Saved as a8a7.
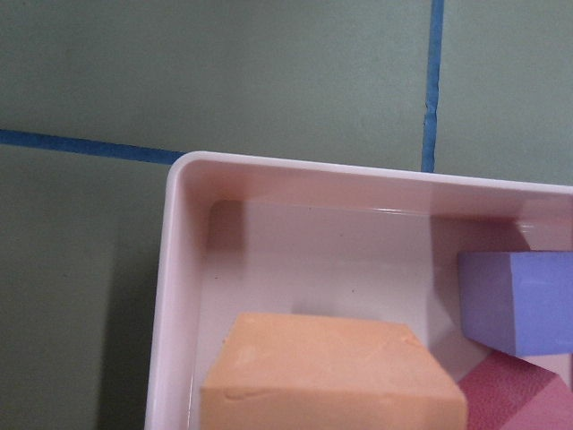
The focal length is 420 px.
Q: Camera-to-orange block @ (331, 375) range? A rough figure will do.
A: roughly 153 mm
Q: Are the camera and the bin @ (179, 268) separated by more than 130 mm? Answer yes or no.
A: yes
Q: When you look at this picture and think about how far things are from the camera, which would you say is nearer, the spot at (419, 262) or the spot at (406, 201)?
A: the spot at (406, 201)
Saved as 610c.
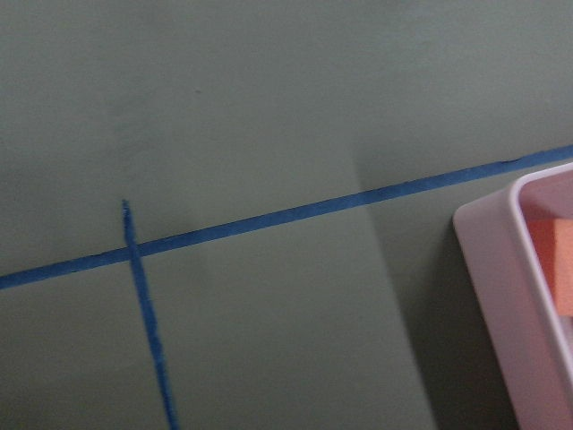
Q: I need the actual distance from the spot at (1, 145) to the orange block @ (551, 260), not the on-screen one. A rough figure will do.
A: roughly 431 mm
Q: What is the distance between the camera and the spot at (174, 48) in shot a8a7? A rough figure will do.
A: roughly 301 mm
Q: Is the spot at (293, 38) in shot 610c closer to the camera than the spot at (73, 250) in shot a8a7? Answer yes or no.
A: no
